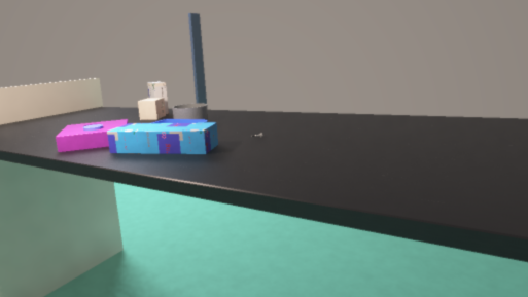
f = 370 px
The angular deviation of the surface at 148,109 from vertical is 0°.
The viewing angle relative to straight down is 76°.
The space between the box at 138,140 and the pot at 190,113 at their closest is 23.4 centimetres.
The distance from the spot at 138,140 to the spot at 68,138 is 21.8 centimetres.
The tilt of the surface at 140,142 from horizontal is 90°.
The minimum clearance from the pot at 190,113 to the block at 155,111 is 13.8 centimetres.
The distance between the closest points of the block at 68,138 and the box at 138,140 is 0.9 centimetres.
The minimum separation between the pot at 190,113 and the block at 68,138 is 14.9 centimetres.
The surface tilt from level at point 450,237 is 90°.
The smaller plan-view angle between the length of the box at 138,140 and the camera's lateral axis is 12°.
